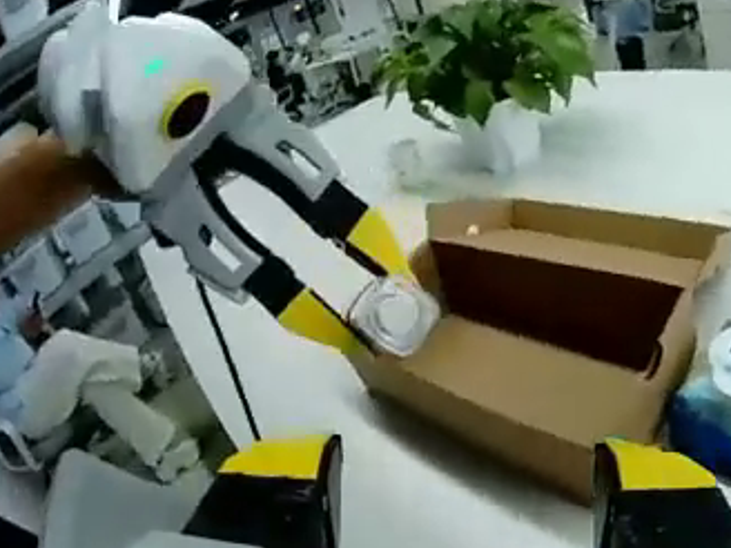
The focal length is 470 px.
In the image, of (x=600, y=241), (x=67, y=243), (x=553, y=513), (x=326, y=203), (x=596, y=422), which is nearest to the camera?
(x=326, y=203)

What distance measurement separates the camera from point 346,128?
1.623 metres

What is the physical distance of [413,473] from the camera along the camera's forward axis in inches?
15.16

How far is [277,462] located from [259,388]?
0.511m

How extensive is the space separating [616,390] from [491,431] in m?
0.121

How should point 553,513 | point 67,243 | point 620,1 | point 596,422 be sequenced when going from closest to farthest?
point 553,513, point 596,422, point 67,243, point 620,1

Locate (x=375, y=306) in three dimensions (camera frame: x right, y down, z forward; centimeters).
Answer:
(0.4, 1.3, 19.4)

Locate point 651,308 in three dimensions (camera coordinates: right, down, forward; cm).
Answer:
(22.1, 3.2, 31.9)

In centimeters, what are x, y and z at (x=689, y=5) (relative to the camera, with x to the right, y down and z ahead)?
(273.4, -234.2, 288.1)

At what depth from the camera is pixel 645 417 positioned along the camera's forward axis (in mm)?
264

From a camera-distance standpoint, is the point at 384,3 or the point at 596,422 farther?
the point at 384,3

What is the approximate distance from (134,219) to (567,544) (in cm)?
234.9

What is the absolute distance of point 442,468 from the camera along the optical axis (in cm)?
37.4

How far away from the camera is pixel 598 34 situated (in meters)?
3.750

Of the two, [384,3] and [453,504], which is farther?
[384,3]

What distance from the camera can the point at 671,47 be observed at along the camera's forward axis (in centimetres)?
317.8

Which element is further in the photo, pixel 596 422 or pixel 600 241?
pixel 600 241

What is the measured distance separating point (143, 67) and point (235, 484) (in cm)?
14.7

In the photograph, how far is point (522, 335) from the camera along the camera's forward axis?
1.489 feet

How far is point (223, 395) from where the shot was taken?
606 mm

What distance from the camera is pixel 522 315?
0.453 metres

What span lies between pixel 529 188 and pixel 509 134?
116 mm
